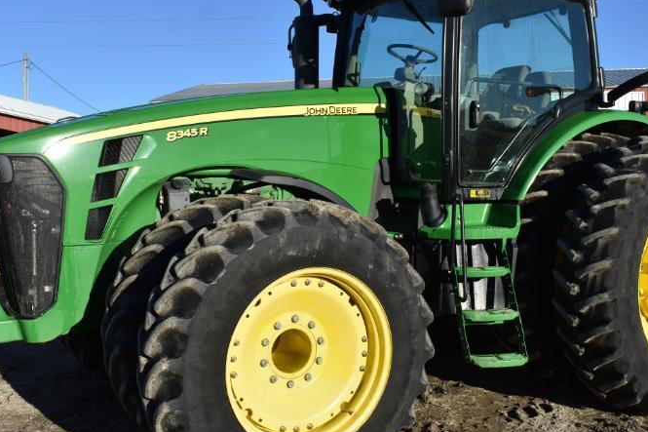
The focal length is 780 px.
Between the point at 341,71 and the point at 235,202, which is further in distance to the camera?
the point at 341,71

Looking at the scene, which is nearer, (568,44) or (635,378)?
(635,378)

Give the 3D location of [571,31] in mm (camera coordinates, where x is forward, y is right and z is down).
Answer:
(4795, 1534, -1142)

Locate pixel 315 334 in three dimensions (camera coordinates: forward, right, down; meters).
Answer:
(3.39, -0.04, 0.52)

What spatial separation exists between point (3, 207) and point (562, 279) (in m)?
2.72

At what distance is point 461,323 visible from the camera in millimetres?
3996

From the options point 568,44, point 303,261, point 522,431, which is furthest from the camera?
point 568,44

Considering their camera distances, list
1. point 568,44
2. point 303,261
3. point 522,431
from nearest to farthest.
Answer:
point 303,261, point 522,431, point 568,44

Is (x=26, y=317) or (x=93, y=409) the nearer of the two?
(x=26, y=317)

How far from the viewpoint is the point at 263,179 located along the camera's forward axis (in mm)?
3912

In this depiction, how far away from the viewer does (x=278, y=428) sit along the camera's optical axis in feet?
10.8

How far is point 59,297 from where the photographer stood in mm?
3534

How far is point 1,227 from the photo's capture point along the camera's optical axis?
11.6ft

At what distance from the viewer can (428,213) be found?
4.18 metres

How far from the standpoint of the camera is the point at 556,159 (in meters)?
4.43

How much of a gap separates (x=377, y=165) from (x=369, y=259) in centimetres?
104

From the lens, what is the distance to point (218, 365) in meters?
3.04

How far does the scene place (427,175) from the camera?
4329 millimetres

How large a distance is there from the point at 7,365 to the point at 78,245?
2576 millimetres

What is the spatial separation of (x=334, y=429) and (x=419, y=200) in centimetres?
144

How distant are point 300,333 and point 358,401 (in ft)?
1.31

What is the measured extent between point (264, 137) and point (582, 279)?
5.74 feet

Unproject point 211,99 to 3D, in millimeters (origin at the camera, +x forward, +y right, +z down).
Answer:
(3954, -572, -592)
